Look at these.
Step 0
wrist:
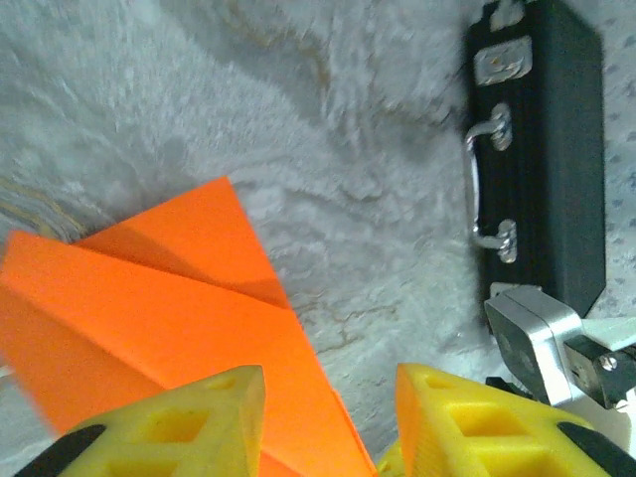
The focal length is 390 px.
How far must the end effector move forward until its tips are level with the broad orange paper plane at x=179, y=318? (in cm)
5.9 cm

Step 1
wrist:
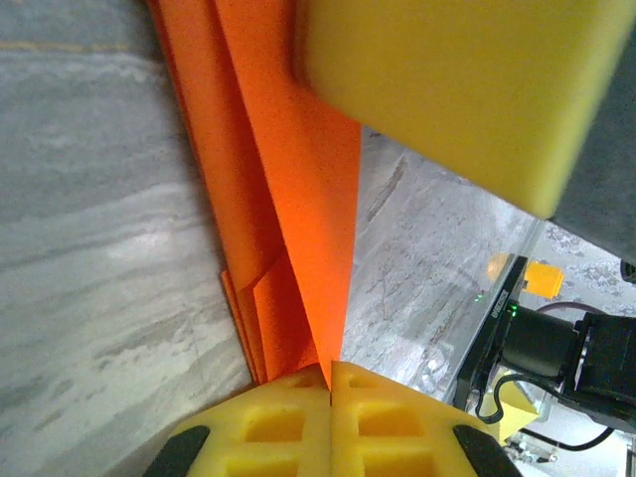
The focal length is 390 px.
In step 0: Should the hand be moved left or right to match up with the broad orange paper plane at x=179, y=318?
left

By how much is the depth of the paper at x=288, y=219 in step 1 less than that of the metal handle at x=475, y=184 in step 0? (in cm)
26.7 cm

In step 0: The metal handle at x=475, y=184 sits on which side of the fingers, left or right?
right

